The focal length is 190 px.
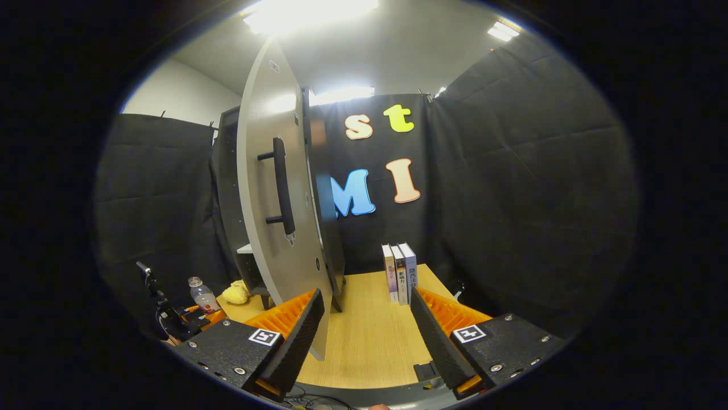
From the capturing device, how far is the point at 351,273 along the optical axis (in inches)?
40.50

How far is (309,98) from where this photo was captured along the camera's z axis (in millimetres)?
509

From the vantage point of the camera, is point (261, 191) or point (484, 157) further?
point (484, 157)

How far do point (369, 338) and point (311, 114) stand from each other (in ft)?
2.869

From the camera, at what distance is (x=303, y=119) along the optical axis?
1.643ft

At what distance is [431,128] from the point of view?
0.978m

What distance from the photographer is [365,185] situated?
3.331 feet

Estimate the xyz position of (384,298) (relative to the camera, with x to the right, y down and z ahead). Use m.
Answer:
(0.080, 0.424, 0.676)

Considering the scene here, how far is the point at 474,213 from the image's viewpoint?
75.6 centimetres

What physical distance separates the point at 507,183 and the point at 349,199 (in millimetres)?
806

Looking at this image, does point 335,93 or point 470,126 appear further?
point 335,93

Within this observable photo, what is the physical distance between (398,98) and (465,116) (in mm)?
552

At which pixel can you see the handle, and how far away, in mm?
(282, 188), 222 mm

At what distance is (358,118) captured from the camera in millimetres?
1046

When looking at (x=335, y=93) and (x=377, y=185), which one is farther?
(x=335, y=93)

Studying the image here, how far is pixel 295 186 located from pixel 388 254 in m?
0.417

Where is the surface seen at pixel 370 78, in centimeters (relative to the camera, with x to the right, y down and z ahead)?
(6.3, -193.4, 177.1)

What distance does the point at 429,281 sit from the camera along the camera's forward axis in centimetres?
72.2
